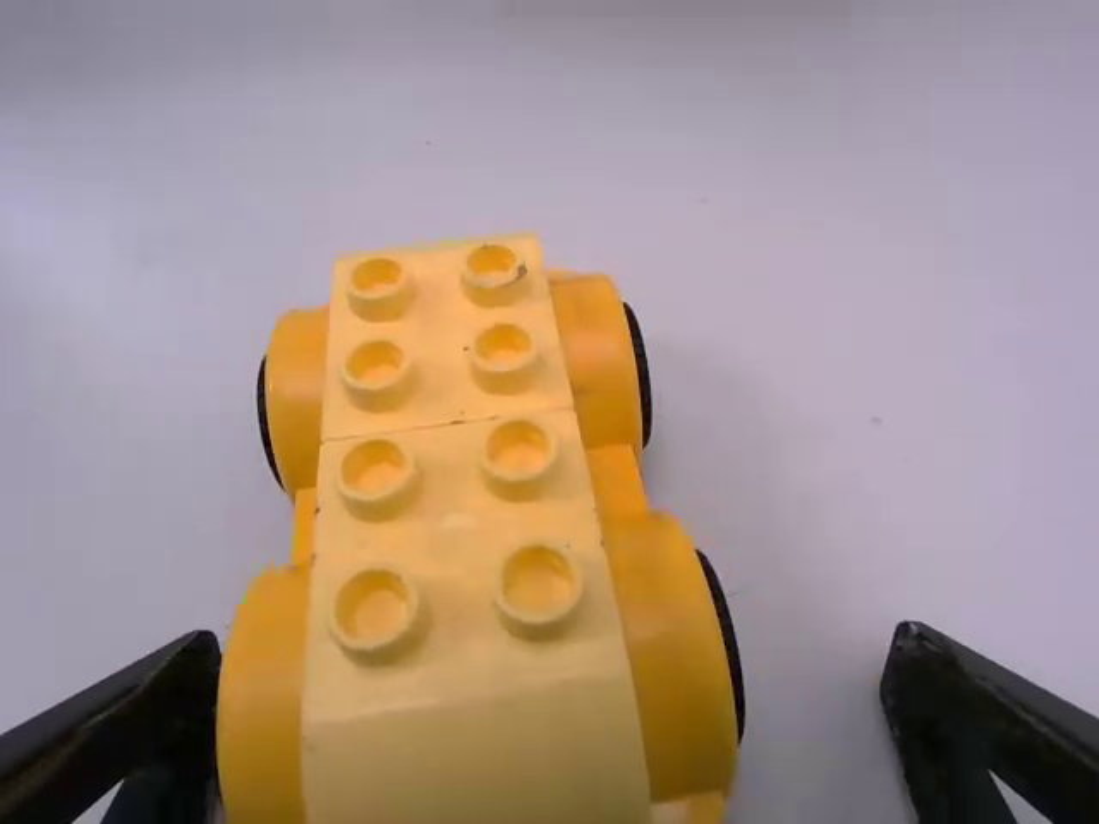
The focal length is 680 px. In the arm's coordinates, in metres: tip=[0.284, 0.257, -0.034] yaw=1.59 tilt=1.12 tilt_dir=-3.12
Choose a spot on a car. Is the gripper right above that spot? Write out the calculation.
Car: at (455, 500)
Spot straight below the gripper: (556, 666)
Error right in the image ≈ -0.010 m
Error up in the image ≈ 0.007 m
Image right, in the arm's axes = (cos(yaw), sin(yaw)) = (cos(1.59), sin(1.59)) = (-0.019, 1.000)
Image up, in the arm's axes = (-sin(yaw), cos(yaw)) = (-1.000, -0.019)
Move = error right × image right + error up × image up = -0.010 × (-0.019, 1.000) + 0.007 × (-1.000, -0.019) = (-0.007, -0.010) m
Goal = tip + move = (0.284, 0.257) + (-0.007, -0.010) = (0.277, 0.247) m
Distance to move = √((-0.007)² + (-0.010)²) = 0.012 m
Lined up (within 0.02 m)? 0.012 < 0.02, so yes
